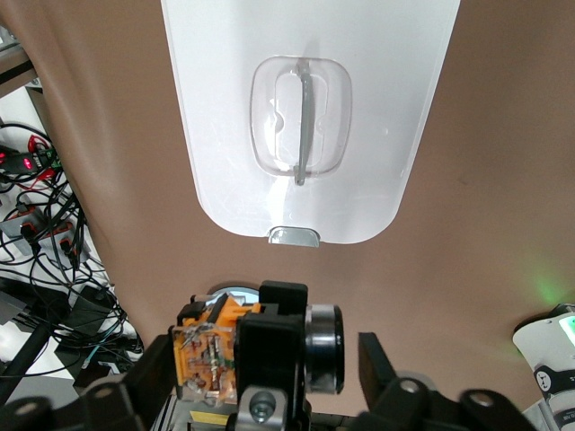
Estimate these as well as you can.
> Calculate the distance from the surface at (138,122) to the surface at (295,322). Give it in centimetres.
roughly 48.5 centimetres
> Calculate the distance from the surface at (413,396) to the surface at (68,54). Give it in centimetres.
roughly 56.0 centimetres
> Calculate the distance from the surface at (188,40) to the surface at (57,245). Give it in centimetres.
roughly 57.6 centimetres
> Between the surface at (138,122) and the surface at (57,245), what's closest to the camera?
the surface at (138,122)
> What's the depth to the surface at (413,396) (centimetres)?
roughly 10.2 centimetres
